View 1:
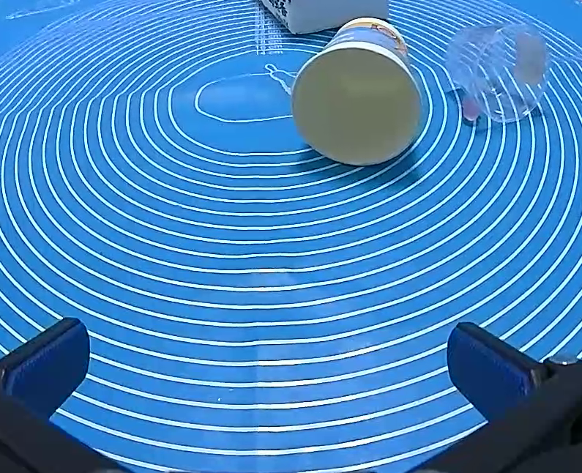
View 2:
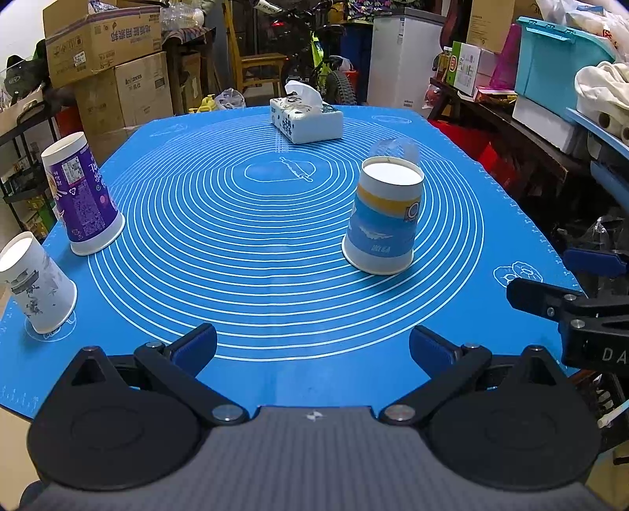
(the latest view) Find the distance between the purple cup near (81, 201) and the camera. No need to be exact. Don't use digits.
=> Two hundred twenty-six millimetres.
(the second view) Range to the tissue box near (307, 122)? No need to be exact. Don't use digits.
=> Four hundred twenty-four millimetres.
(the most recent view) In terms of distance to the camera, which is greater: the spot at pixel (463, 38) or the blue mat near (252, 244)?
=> The spot at pixel (463, 38).
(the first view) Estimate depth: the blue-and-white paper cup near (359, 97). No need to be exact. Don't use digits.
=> Two hundred seventy-three millimetres.
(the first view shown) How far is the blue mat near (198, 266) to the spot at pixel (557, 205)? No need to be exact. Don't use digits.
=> One hundred ninety millimetres.
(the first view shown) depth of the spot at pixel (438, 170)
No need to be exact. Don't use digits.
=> Two hundred ninety-five millimetres.
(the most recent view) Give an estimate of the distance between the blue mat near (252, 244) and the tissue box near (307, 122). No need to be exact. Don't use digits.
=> Two hundred fifty-one millimetres.
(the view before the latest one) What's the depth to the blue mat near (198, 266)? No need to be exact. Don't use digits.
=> Two hundred fifty-four millimetres.
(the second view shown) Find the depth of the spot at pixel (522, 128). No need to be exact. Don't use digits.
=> Six hundred fifty millimetres.
